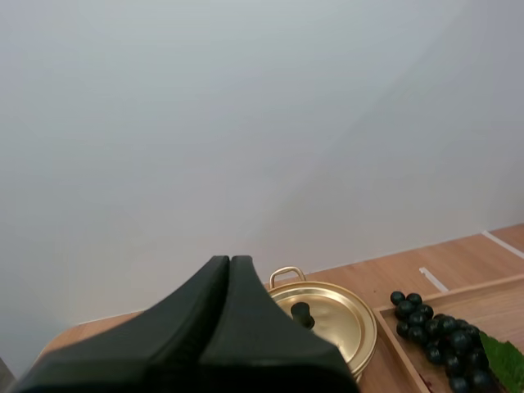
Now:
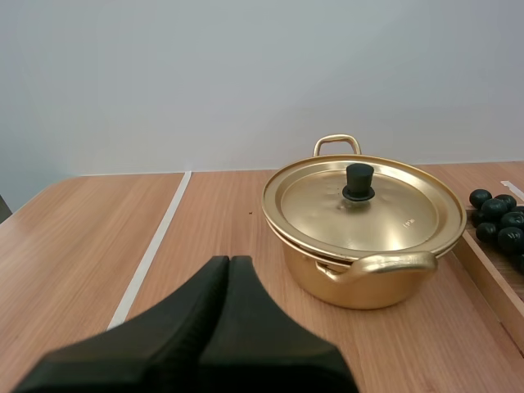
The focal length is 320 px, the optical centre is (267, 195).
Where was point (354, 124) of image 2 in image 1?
[299, 243]
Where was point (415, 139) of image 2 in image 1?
[349, 245]
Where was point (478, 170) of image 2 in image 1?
[402, 260]
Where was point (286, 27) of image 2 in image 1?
[233, 187]
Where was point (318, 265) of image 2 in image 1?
out of view
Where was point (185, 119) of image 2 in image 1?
[164, 263]
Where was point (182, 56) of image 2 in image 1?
[156, 219]
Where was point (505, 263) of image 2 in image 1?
[420, 351]
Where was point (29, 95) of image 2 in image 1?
[30, 268]
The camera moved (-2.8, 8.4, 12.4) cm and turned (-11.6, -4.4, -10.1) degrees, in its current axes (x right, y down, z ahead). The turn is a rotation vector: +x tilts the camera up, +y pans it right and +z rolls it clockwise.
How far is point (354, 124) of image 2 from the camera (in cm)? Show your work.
Match in image 1: (299, 243)
Lens distortion: small
Corrected for the turn = (299, 243) rotated by (11.6, 4.4, 10.1) degrees = (320, 185)
Parallax in y = 185 - 124 = 61 px
Pixels from centre = 185 - 195 = -10 px
Depth = (focal length × move down - pixels from centre × move ahead) / parallax = (320 × 8.4 - (-10) × 12.4) / 61 = (2688 - (-124)) / 61 = 2812 / 61 = 46.1 cm
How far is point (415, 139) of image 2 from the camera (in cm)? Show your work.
Match in image 1: (349, 245)
Lens distortion: small
Corrected for the turn = (349, 245) rotated by (11.6, 4.4, 10.1) degrees = (370, 196)
Parallax in y = 196 - 139 = 57 px
Pixels from centre = 196 - 195 = 1 px
Depth = (focal length × move down - pixels from centre × move ahead) / parallax = (320 × 8.4 - 1 × 12.4) / 57 = (2688 - 12.4) / 57 = 2675.6 / 57 = 46.9 cm
